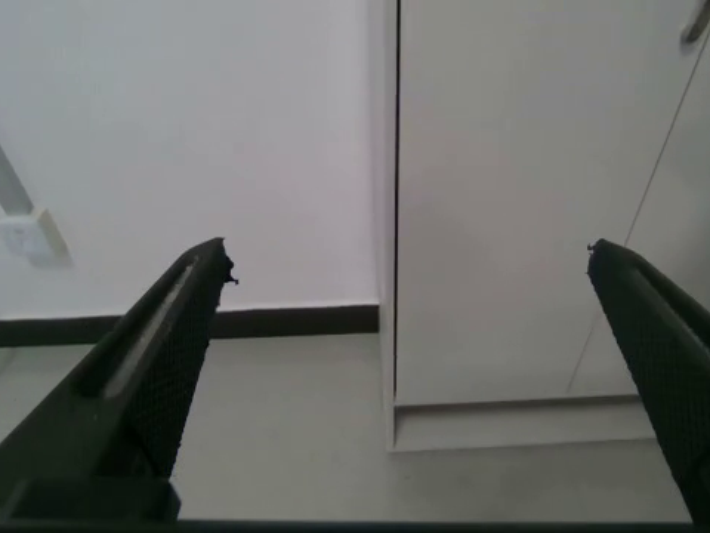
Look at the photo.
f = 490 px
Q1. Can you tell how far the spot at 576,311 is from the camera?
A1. 60.3 centimetres, roughly.

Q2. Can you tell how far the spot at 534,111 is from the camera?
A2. 43.6 centimetres, roughly.

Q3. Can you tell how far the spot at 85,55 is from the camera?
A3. 67.5 centimetres, roughly.

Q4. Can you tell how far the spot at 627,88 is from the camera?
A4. 42.5 centimetres, roughly.

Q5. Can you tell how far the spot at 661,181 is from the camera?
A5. 48.4 centimetres, roughly.

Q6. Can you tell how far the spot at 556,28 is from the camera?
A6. 39.3 centimetres, roughly.

